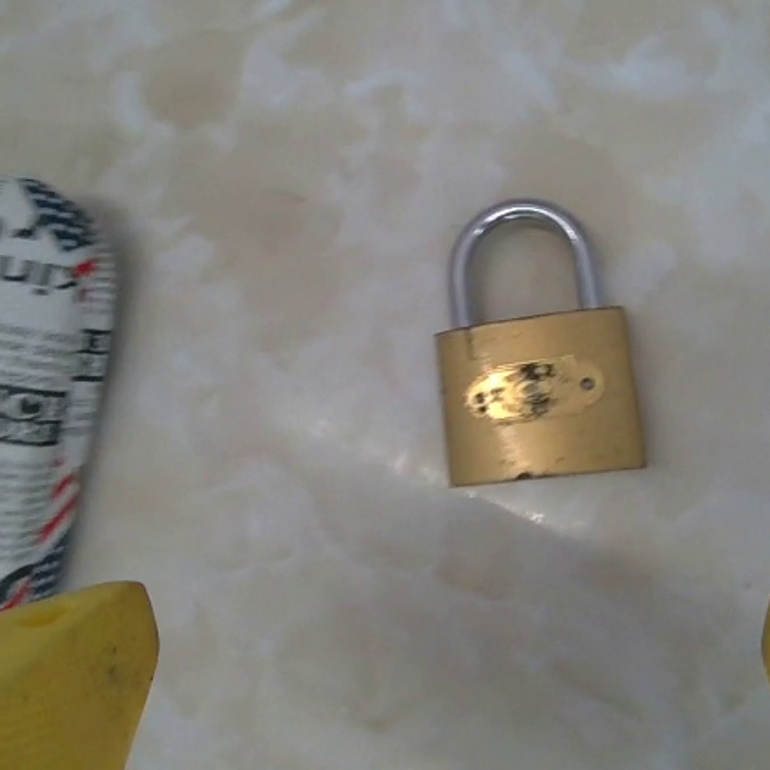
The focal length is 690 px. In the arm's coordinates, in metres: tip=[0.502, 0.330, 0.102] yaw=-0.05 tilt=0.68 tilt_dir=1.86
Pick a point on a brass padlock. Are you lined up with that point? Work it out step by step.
Brass padlock: pixel (540, 392)
Going straight down, the gripper lands at: (546, 556)
Error right in the picture ~ 0.002 m
Error up in the picture ~ 0.039 m
Picture right, in the arm's axes = (cos(yaw), sin(yaw)) = (cos(-0.05), sin(-0.05)) = (0.999, -0.050)
Picture up, in the arm's axes = (-sin(yaw), cos(yaw)) = (0.050, 0.999)
Move = error right * picture right + error up * picture up = 0.002 * (0.999, -0.050) + 0.039 * (0.050, 0.999) = (0.004, 0.039) m
Goal = tip + move = (0.502, 0.330) + (0.004, 0.039) = (0.506, 0.369) m
Length of the move = sqrt(0.004**2 + 0.039**2) = 0.039 m
Lined up (within 0.02 m)? 0.039 >= 0.02, so no
